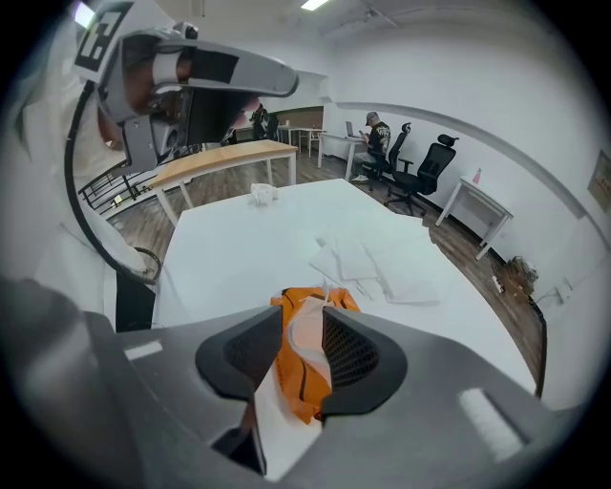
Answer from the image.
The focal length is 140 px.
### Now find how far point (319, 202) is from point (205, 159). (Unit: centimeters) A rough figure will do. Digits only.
107

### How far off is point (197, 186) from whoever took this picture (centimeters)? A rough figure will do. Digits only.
221

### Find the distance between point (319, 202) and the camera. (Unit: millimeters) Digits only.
399

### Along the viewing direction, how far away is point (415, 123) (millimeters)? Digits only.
1404

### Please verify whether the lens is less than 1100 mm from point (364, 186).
No.

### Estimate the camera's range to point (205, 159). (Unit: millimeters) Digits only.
886

